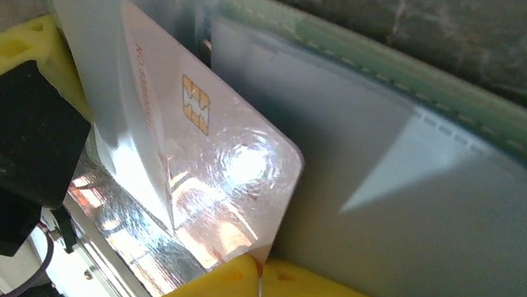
To keep the part of the opened card holder @ (402,198) in the shot while discarding one half, right or left, which half goes?
left
Starting at the middle of the photo, does the path to the opened card holder @ (402,198) head away from or towards the right border?
towards
